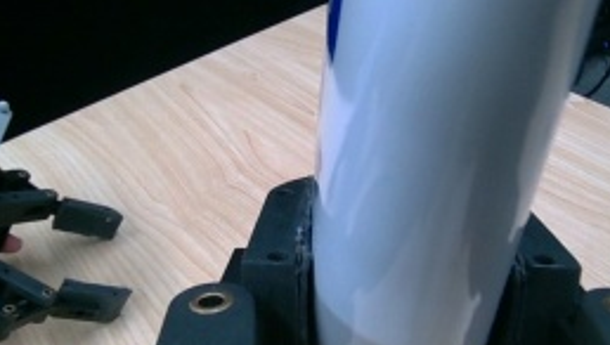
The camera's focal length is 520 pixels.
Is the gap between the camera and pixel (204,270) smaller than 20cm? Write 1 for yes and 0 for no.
0

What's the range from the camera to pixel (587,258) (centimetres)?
I'd estimate 30.1cm.

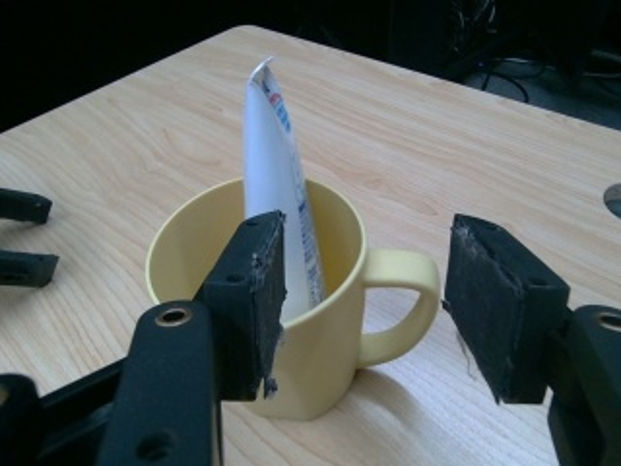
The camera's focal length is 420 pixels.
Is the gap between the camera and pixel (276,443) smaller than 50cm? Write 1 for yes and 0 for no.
1

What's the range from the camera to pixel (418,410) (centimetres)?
I'd estimate 21.2cm.

